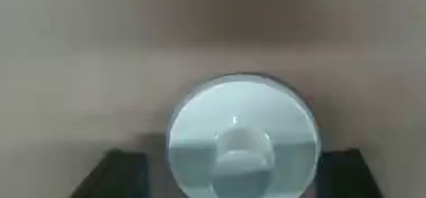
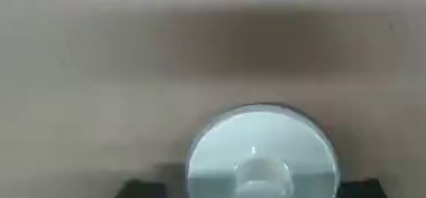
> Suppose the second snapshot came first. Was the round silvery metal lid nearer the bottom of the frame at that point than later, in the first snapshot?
yes
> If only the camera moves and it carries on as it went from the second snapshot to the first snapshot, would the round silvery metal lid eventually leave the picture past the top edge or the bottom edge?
the top edge
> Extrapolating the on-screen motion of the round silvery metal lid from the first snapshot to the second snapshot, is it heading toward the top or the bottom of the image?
the bottom
